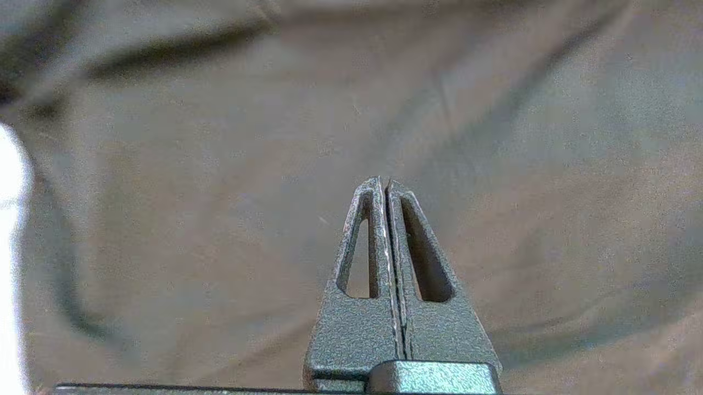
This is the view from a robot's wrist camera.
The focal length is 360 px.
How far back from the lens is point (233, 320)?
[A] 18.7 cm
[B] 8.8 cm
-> A
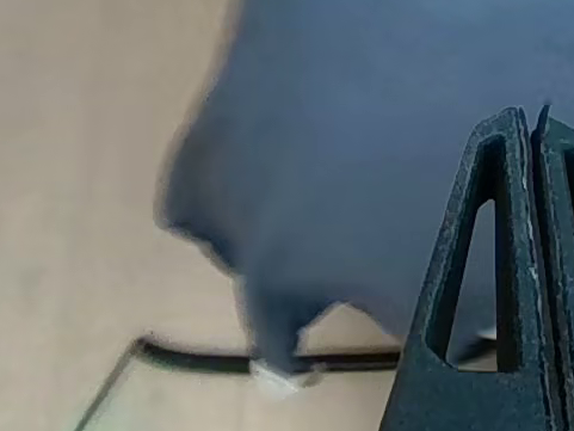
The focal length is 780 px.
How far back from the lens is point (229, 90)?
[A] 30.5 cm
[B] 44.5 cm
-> B
